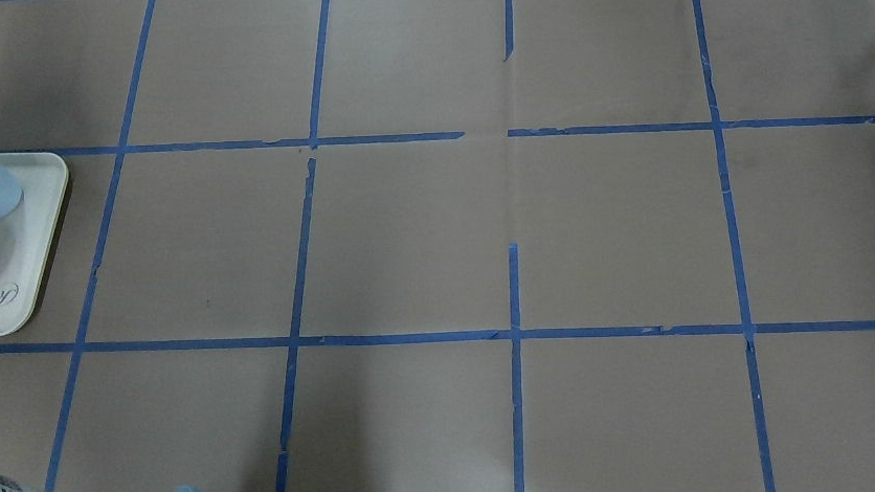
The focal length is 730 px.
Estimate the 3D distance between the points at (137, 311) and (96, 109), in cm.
27.9
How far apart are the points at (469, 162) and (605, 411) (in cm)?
31.5
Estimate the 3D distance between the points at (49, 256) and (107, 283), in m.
0.078
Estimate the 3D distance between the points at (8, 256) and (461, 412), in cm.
55.7
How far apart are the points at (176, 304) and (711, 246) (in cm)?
60.2
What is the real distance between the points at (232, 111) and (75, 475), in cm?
42.8
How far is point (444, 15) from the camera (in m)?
0.955
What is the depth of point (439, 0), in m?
0.967
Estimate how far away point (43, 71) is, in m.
0.958
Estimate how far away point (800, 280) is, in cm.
79.5
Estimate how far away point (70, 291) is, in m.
0.832
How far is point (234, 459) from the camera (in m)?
0.749
